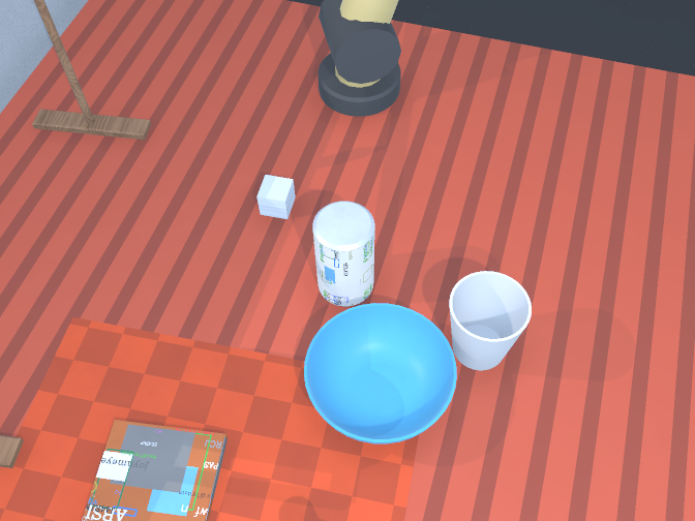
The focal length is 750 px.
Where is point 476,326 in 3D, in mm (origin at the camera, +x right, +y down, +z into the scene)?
(147, 75, 856)

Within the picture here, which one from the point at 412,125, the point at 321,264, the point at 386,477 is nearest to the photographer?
the point at 386,477

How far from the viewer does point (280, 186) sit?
0.93 m

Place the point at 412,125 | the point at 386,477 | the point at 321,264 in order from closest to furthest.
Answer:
the point at 386,477, the point at 321,264, the point at 412,125

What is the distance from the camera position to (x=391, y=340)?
83.5 centimetres

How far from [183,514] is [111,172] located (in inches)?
18.75

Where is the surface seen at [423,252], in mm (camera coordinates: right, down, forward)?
(93, -9, 918)

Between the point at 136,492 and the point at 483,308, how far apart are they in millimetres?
413

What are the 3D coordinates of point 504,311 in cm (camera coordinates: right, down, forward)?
(17.1, 5.6, 82.1)

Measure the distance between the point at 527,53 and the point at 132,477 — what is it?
31.42 inches

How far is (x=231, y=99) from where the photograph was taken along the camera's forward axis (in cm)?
107.0

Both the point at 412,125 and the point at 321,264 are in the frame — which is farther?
the point at 412,125

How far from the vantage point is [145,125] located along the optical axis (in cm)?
102.8

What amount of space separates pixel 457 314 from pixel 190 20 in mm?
665

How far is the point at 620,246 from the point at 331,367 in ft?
1.27

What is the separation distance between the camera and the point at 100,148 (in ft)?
3.36

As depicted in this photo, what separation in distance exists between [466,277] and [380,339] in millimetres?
123

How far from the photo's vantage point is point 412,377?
2.691ft

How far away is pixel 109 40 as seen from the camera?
3.757 feet

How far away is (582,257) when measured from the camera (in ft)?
2.98

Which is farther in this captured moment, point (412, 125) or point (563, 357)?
point (412, 125)

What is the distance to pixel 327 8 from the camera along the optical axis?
0.99 meters
